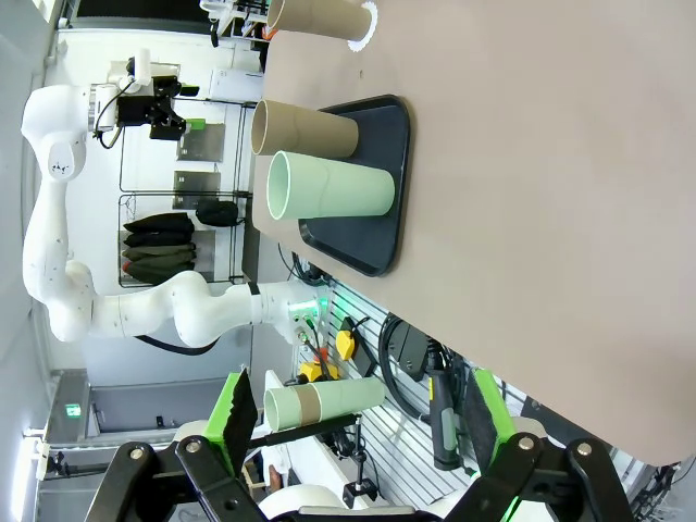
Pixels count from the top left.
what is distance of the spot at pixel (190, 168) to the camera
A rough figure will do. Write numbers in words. four hundred centimetres
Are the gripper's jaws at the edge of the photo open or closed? Open, jaws apart
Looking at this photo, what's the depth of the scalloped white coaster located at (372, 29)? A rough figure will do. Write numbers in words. fifty-six centimetres
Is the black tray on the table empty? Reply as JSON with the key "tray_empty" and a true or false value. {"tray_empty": false}
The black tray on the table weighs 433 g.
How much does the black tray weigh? The black tray weighs 433 g.
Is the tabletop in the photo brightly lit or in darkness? The tabletop is brightly and evenly lit.
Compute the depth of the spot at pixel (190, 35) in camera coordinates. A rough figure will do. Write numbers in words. three hundred forty-nine centimetres
